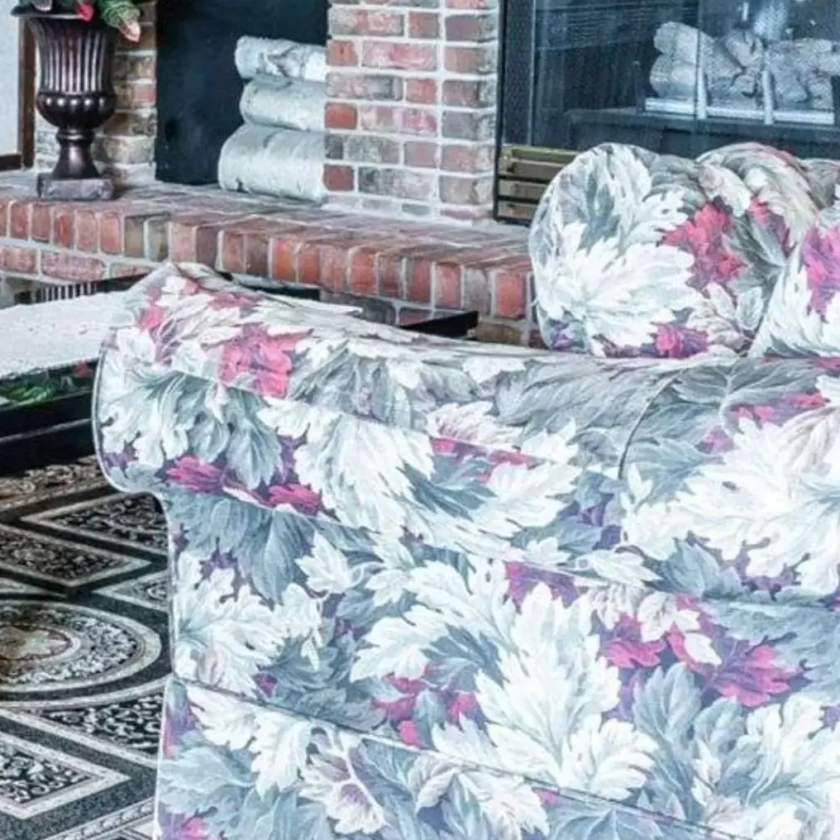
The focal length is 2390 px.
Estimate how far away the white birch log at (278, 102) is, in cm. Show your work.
Endpoints: (239, 100), (325, 106)
Actual size ≈ 19.9 cm
Size in pixels = √((325 - 239)² + (106 - 100)²) = 86 px
Depth = focal length × actual size / size in pixels = 2390 × 19.9 / 86 = 553.0 cm
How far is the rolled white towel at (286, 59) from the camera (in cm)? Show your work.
Endpoints: (234, 58), (326, 61)
Actual size ≈ 21.7 cm
Size in pixels = √((326 - 234)² + (61 - 58)²) = 92 px
Depth = focal length × actual size / size in pixels = 2390 × 21.7 / 92 = 563.7 cm
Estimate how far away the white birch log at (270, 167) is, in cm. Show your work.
Endpoints: (218, 155), (323, 169)
Actual size ≈ 24.3 cm
Size in pixels = √((323 - 218)² + (169 - 155)²) = 106 px
Depth = focal length × actual size / size in pixels = 2390 × 24.3 / 106 = 547.9 cm
